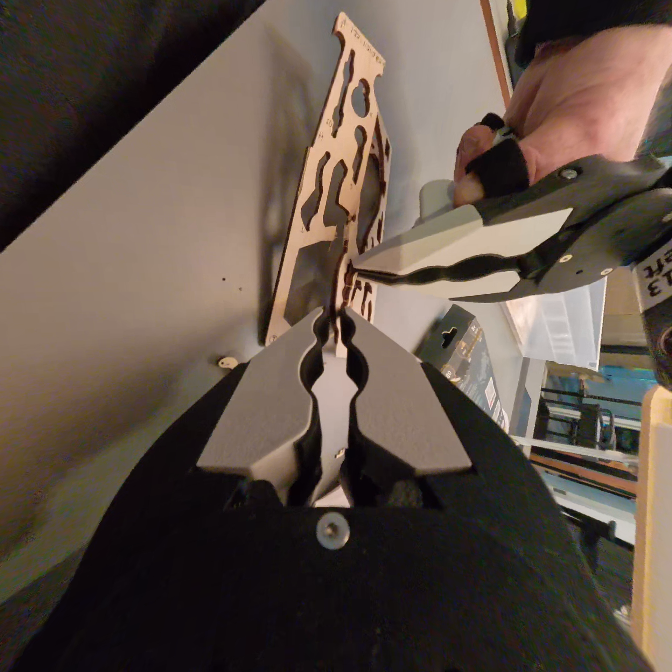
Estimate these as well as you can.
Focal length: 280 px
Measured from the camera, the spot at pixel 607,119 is 0.132 metres away.
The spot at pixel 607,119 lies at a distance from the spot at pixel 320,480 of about 0.245 metres.
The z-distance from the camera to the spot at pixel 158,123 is 0.116 metres.
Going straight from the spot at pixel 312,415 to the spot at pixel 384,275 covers 0.105 metres.
